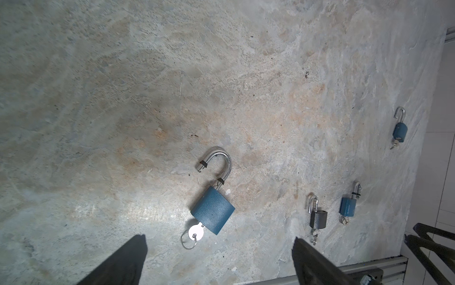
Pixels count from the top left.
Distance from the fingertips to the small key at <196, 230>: eleven centimetres.
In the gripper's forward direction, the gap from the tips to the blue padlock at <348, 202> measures nineteen centimetres.
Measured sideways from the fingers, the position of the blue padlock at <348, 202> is twenty-seven centimetres to the right.
